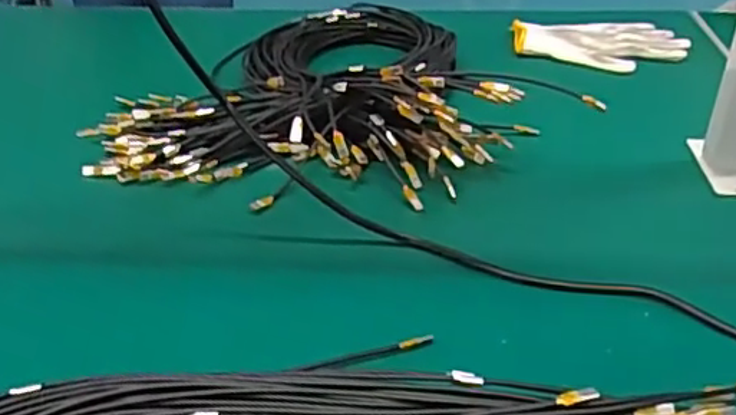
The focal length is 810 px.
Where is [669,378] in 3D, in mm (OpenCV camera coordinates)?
(196, 111, 527)

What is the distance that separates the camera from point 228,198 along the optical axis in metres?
0.707

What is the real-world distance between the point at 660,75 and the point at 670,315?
0.433m

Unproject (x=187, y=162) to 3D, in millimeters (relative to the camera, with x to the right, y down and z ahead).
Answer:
(-165, -41, 732)

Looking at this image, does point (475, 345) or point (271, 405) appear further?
point (475, 345)

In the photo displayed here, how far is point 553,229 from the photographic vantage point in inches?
27.78

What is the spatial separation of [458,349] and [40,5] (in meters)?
1.323

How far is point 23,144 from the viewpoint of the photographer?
1.489 meters

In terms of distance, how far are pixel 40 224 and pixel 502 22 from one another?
954mm

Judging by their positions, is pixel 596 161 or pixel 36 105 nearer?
pixel 596 161

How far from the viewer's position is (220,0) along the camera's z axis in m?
1.767

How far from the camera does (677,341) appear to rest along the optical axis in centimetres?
54.4

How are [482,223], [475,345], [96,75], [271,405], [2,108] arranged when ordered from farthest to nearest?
[96,75], [2,108], [482,223], [475,345], [271,405]

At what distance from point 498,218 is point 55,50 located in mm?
1182

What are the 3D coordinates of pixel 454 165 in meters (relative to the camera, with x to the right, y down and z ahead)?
(0.075, -0.036, 0.708)

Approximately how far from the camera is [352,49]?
1004 mm

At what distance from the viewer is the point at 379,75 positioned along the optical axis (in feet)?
2.448

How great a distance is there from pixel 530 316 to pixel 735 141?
0.284 meters

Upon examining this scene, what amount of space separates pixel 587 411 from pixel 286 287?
1.066 feet

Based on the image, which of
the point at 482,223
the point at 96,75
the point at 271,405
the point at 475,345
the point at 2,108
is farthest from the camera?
the point at 96,75

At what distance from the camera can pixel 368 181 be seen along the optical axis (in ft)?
2.398

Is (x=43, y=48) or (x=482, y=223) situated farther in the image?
(x=43, y=48)

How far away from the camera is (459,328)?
561mm
